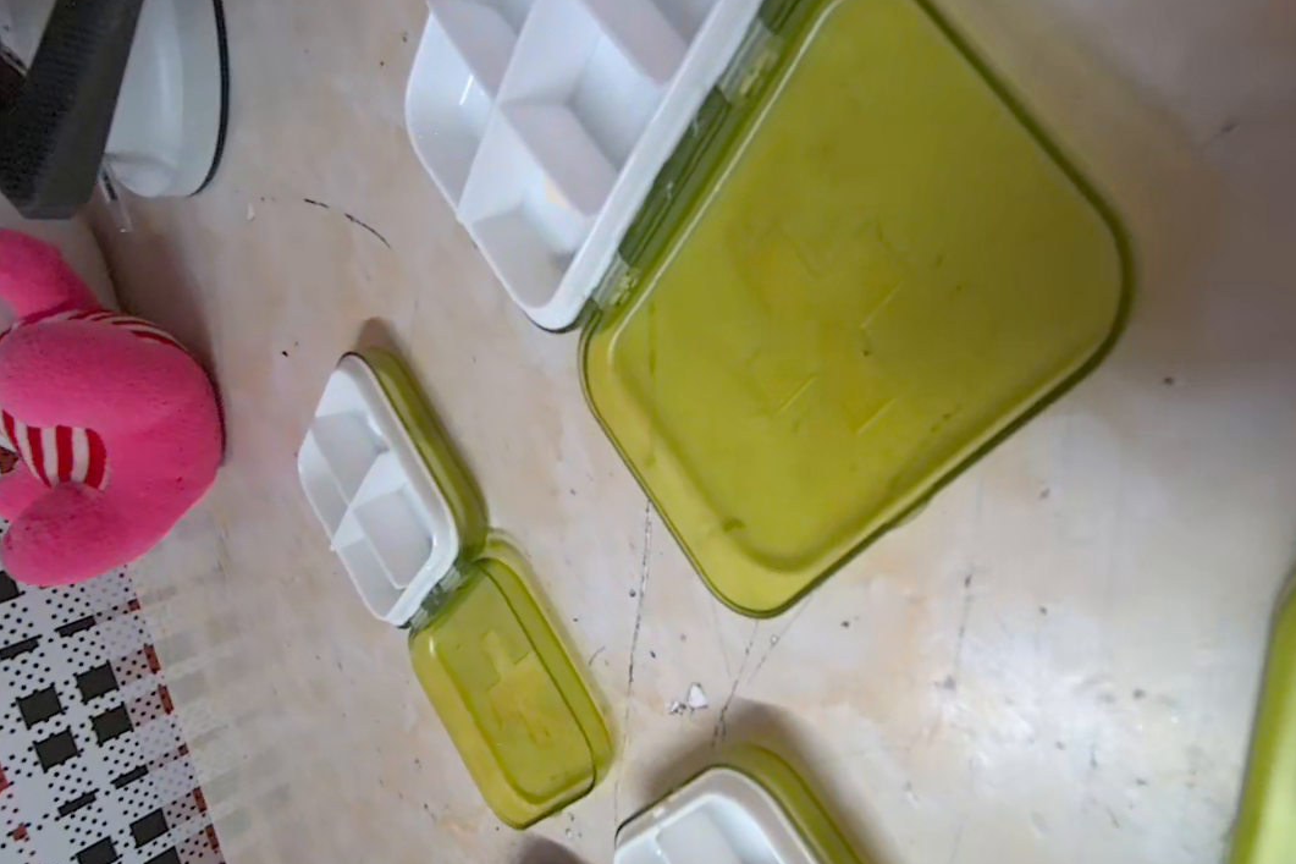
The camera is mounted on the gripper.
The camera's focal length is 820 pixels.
Going straight from the pink plush at (101, 406) to the green lid at (876, 289) covers two hundred ninety-seven millimetres.
The camera is separated from the pink plush by three hundred nine millimetres.
The width across the green lid at (876, 289) works out to ninety-eight millimetres.
From where the picture was taken, the green lid at (876, 289) is about one hundred forty millimetres away.
